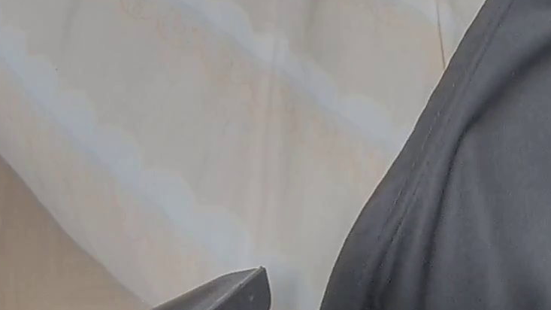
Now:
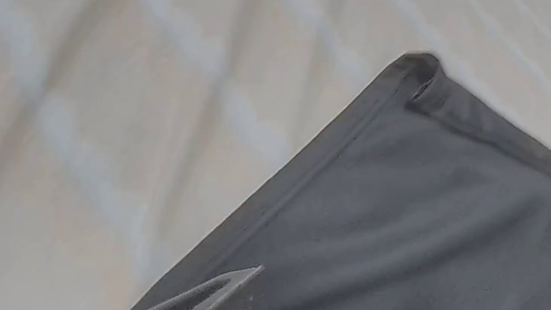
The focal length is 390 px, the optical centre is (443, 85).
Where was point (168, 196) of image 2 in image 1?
out of view
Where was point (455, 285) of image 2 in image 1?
out of view
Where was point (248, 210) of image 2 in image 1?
out of view
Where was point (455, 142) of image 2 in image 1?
out of view
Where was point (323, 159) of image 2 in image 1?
out of view
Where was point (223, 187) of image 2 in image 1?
out of view
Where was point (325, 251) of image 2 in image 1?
out of view
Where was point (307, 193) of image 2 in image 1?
out of view
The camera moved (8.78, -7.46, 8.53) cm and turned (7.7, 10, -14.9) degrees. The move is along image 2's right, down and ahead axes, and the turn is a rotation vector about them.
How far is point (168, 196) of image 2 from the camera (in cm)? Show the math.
Match in image 1: out of view, so can't triangulate
Depth by eye: about 14.0 cm
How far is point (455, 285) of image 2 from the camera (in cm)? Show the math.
Match in image 1: out of view, so can't triangulate
Depth by eye: about 20.0 cm
